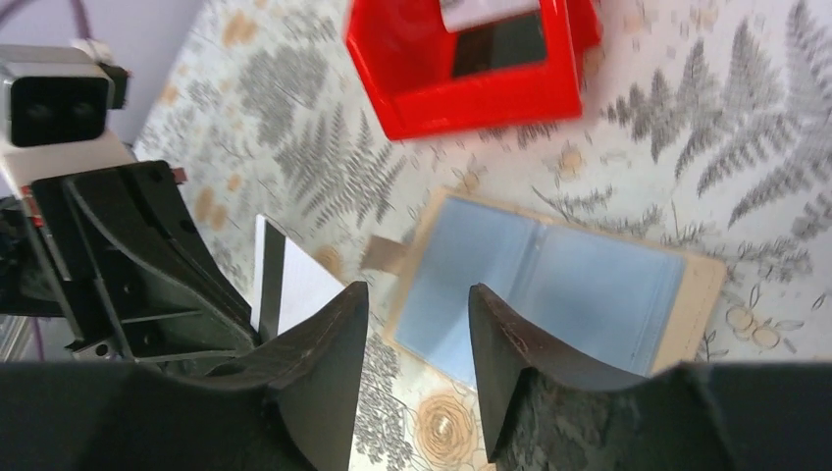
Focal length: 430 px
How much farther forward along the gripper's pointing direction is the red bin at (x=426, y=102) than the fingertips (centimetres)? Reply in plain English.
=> Depth-wise, along the approach, the red bin lies in front of the fingers by 13.2 cm.
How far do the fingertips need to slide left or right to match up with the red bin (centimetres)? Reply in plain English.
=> Centering the tool tip on the red bin calls for a sideways translation of 0.4 cm to the right.
